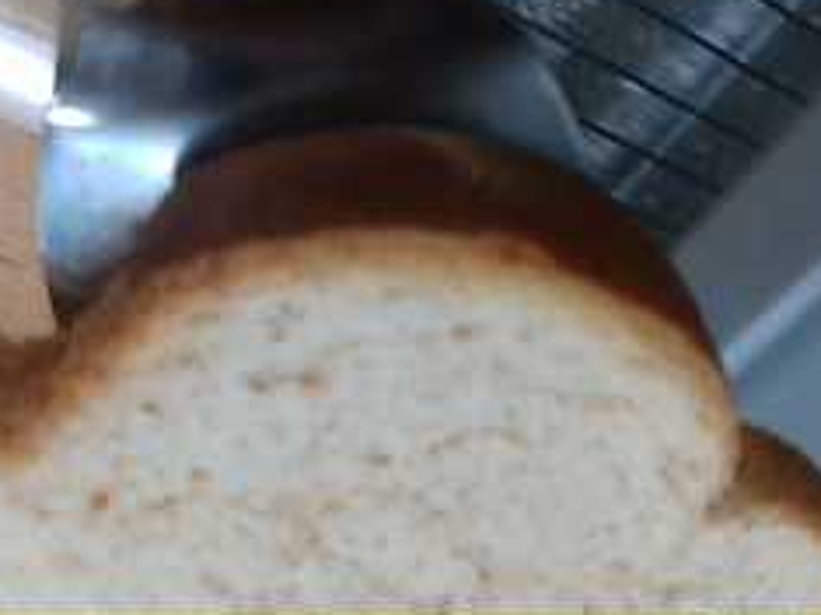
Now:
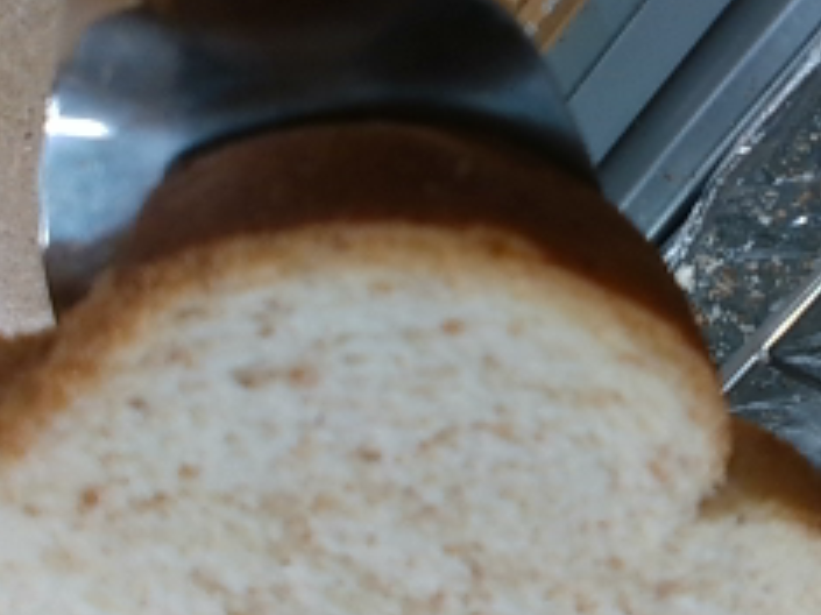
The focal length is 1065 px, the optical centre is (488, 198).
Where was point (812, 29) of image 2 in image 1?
out of view
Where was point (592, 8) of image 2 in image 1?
out of view
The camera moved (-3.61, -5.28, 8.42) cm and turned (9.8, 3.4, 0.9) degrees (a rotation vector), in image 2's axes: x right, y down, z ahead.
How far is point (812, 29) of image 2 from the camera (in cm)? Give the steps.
Same point in image 1: out of view, so can't triangulate
Estimated depth ~ 19.8 cm
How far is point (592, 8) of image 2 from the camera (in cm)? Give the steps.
Same point in image 1: out of view, so can't triangulate
Estimated depth ~ 20.7 cm
